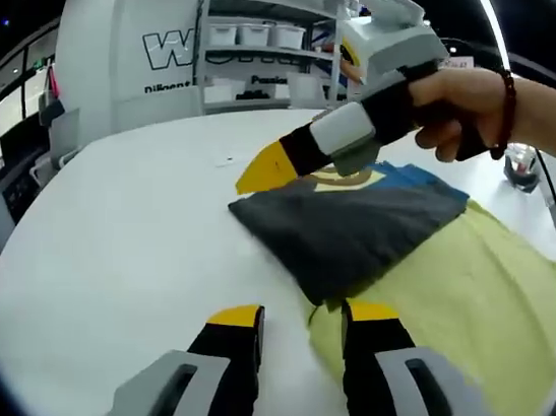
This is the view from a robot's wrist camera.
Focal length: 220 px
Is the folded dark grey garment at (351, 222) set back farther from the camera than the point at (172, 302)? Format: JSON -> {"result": true}
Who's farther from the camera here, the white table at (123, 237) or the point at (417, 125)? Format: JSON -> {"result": "white table at (123, 237)"}
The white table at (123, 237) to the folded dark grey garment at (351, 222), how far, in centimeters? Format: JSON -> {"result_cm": 23.7}
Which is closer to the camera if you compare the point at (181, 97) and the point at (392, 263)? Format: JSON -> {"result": "point at (392, 263)"}
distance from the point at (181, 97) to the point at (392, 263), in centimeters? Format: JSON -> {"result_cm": 103.4}
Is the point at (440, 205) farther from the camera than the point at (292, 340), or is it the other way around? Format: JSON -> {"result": "point at (440, 205)"}
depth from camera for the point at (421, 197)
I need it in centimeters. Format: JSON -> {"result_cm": 25.0}
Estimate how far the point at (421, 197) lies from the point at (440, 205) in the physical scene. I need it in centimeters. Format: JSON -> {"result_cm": 3.2}
